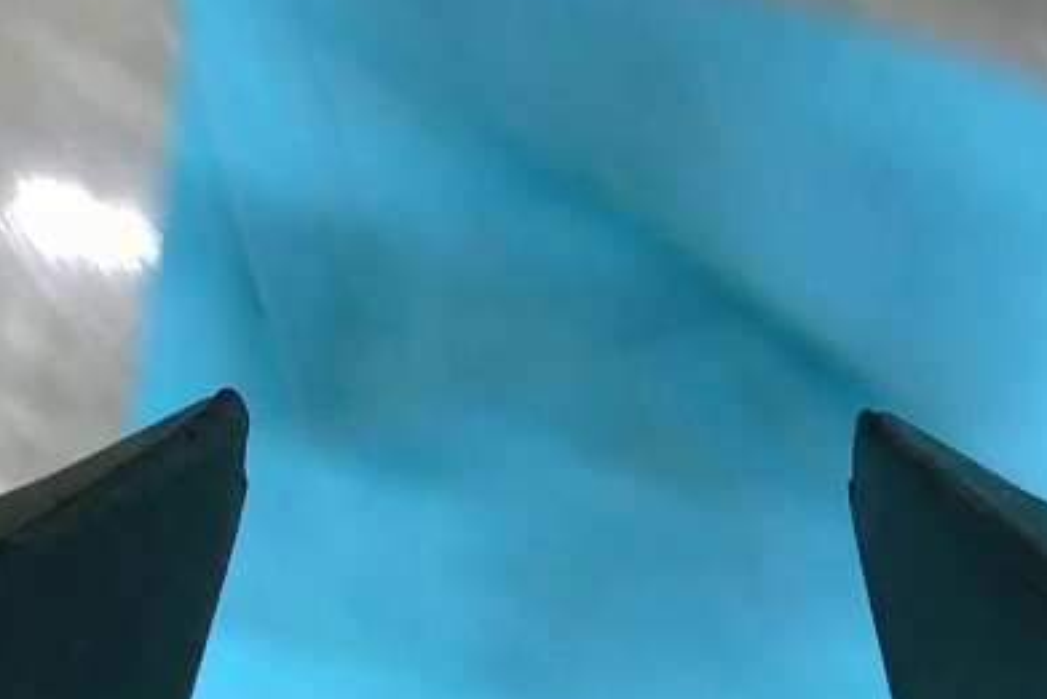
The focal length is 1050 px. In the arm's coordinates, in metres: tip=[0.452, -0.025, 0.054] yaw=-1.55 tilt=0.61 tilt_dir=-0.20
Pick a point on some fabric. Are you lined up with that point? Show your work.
Fabric: at (558, 242)
Where the gripper would land if lowered straight down: (524, 343)
Offset right in the image ≈ 0.006 m
Offset up in the image ≈ 0.018 m
Image right, in the arm's axes = (cos(yaw), sin(yaw)) = (cos(-1.55), sin(-1.55)) = (0.021, -1.000)
Image up, in the arm's axes = (-sin(yaw), cos(yaw)) = (1.000, 0.021)
Move = offset right * image right + offset up * image up = 0.006 * (0.021, -1.000) + 0.018 * (1.000, 0.021) = (0.018, -0.006) m
Goal = tip + move = (0.452, -0.025) + (0.018, -0.006) = (0.470, -0.031) m
Distance to move = sqrt(0.018^2 + (-0.006)^2) = 0.019 m
Lined up (within 0.02 m)? 0.019 < 0.02, so yes
